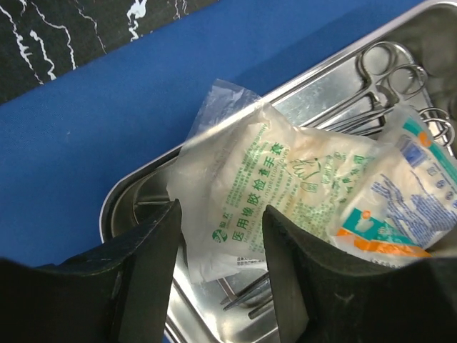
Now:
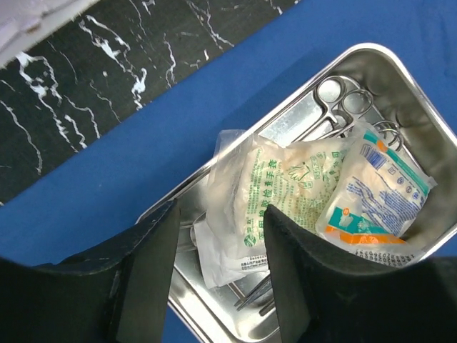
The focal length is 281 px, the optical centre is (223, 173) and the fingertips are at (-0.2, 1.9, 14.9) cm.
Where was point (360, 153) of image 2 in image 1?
[396, 146]
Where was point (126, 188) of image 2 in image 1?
[103, 141]
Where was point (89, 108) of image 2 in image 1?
[65, 27]
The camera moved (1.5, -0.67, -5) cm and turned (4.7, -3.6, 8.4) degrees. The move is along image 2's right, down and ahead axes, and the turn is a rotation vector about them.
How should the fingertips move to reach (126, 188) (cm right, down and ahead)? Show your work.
Match in image 1: (103, 141)
Lens distortion: small
Without the rotation = (103, 141) rotated by (-4.7, 3.6, -8.4) degrees = (122, 181)
Disparity in y = 181 - 188 = -7 px, too small to triangulate
Depth by eye ≈ 22.7 cm
Right of the camera = (x - centre x) × depth / focal length = (126 - 223) × 22.7 / 281 = -7.8 cm
Down from the camera = (y - centre y) × depth / focal length = (188 - 173) × 22.7 / 281 = 1.2 cm
From the fingertips = (right, down, depth) - fingertips = (-7.8, 1.2, 22.7) - (-0.2, 1.9, 14.9) = (-7.6, -0.7, 7.8) cm
Between the fingers? no
